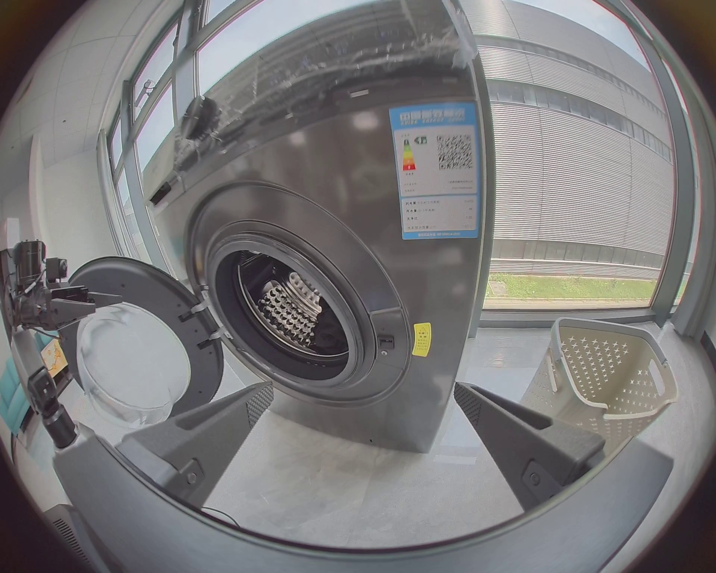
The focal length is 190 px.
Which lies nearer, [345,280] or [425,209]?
[425,209]

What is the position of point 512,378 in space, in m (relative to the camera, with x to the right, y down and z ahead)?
(0.570, 0.342, 0.561)

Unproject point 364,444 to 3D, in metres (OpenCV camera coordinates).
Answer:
(0.018, 0.477, 0.486)

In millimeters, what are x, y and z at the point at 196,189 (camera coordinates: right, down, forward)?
(-229, -137, 207)

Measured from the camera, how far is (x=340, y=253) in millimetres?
200

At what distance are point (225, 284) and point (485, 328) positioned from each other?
1.006 m

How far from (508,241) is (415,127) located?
76.3 cm

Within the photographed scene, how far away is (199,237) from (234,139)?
18.6cm

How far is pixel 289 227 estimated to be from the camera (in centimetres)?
20.2

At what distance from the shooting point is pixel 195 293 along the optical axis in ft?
1.141

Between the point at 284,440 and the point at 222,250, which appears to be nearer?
the point at 222,250

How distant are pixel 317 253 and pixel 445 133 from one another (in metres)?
0.166

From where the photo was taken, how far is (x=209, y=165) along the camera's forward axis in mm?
179

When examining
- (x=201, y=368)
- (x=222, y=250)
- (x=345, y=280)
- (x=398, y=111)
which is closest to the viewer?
(x=398, y=111)

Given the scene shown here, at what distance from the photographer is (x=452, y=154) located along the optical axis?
12.2 cm

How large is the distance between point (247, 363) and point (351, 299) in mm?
391

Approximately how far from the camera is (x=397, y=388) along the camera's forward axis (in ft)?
0.931

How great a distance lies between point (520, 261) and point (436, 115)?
84.1cm

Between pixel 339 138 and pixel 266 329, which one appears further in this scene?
pixel 266 329

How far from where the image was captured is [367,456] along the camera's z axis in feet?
1.481

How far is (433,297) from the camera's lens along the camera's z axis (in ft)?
0.618

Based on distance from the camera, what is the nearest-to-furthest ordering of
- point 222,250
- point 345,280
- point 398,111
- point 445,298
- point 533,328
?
point 398,111, point 445,298, point 345,280, point 222,250, point 533,328

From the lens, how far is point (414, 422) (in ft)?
1.078
